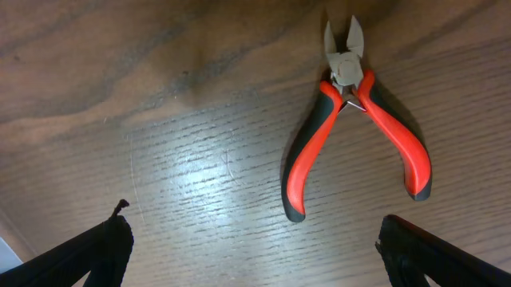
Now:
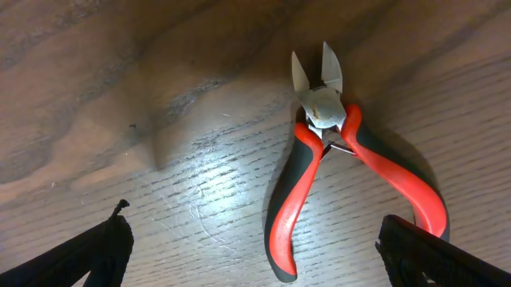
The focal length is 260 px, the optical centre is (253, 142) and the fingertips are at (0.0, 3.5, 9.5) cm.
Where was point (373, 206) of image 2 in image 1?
[372, 162]
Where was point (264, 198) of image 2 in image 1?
[285, 147]
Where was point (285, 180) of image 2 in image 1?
[306, 130]
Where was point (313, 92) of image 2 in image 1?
[339, 54]
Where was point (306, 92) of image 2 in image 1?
[334, 54]
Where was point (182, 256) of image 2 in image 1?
[205, 197]
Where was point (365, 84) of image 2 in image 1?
[378, 56]
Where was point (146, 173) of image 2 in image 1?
[189, 116]
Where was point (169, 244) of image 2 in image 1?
[197, 184]
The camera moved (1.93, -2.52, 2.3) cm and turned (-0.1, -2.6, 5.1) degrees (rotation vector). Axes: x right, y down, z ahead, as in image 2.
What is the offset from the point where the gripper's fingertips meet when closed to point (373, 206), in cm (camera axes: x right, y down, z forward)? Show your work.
In image 1: (372, 162)
Lens distortion: small
With the camera's turn undone = (372, 162) rotated by (0.1, 2.6, -5.1) degrees = (388, 151)
Parallax in y = 151 − 206 = -55 px
Pixels from centre = 151 − 142 = 9 px
Depth = (focal length × move down − pixels from centre × move ahead) / parallax = (260 × (-2.52) − 9 × 2.3) / (-55) = (-655.2 − 20.7) / (-55) = -675.9 / (-55) = 12.3 cm
Right of the camera = (x − centre x) × depth / focal length = (373 − 253) × 12.3 / 260 = 5.7 cm
Down from the camera = (y − centre y) × depth / focal length = (206 − 142) × 12.3 / 260 = 3.0 cm
From the fingertips = (right, down, depth) − fingertips = (5.7, 3.0, 12.3) − (0.0, 3.5, 9.5) = (5.7, -0.5, 2.8) cm
Would the fingertips close on that exact spot? no
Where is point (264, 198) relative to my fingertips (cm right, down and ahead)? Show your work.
In image 1: (285, 147)
Lens distortion: small
With the camera's turn undone = (285, 147) rotated by (0.1, 2.6, -5.1) degrees = (297, 143)
Parallax in y = 143 − 198 = -55 px
Pixels from centre = 143 − 142 = 1 px
Depth = (focal length × move down − pixels from centre × move ahead) / parallax = (260 × (-2.52) − 1 × 2.3) / (-55) = (-655.2 − 2.3) / (-55) = -657.5 / (-55) = 12.0 cm
Right of the camera = (x − centre x) × depth / focal length = (264 − 253) × 12.0 / 260 = 0.5 cm
Down from the camera = (y − centre y) × depth / focal length = (198 − 142) × 12.0 / 260 = 2.6 cm
From the fingertips = (right, down, depth) − fingertips = (0.5, 2.6, 12.0) − (0.0, 3.5, 9.5) = (0.5, -0.9, 2.5) cm
Would the fingertips close on that exact spot? no
